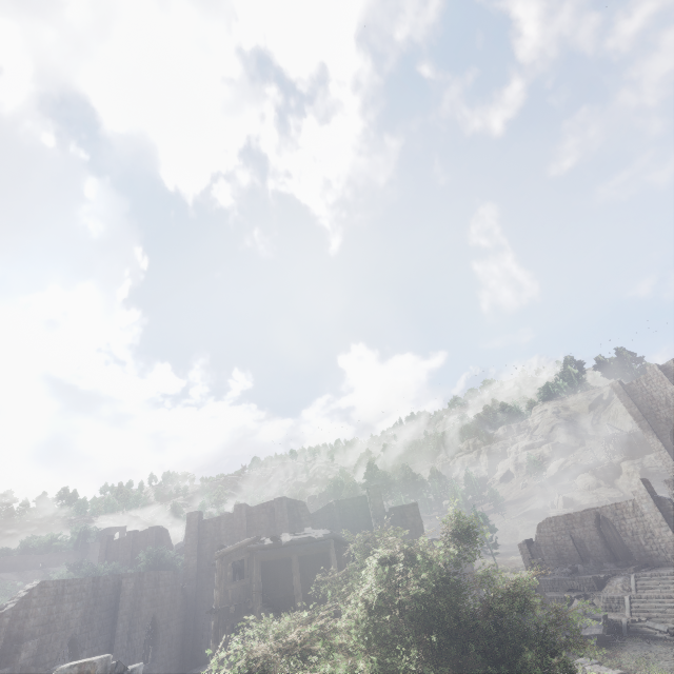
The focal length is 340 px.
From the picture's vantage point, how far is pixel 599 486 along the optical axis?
65375 millimetres

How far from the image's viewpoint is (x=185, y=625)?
30.2 m

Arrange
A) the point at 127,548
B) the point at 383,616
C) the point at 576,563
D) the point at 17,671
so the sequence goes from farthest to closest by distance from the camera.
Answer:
the point at 127,548, the point at 576,563, the point at 17,671, the point at 383,616

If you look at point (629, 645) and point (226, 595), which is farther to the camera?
point (629, 645)

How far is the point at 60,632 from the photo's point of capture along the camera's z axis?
19.0 metres

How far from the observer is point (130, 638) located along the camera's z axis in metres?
23.8

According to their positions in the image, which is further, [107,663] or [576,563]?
[576,563]

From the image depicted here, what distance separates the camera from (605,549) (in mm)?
31641

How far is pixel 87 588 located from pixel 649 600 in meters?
38.1

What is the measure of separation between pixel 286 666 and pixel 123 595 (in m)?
26.3

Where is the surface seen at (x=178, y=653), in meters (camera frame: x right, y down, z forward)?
(-13.38, 26.72, 28.45)

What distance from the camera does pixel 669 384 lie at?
43.5m

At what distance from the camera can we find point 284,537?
21.0 metres

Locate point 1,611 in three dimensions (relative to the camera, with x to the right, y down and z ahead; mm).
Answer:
(-16563, 13547, 16641)

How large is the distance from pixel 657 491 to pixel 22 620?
263ft

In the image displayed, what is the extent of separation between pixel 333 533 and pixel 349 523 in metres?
23.8

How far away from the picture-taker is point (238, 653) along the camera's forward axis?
16.6 ft

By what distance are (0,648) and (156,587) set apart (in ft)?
43.5

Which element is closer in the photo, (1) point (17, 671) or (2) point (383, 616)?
(2) point (383, 616)

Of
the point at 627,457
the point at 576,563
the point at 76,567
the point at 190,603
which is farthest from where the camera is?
the point at 76,567

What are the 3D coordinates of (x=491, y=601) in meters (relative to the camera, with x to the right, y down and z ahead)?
(3.29, 5.65, 7.19)

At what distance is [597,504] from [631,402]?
2798cm

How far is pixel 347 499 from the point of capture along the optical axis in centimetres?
4350
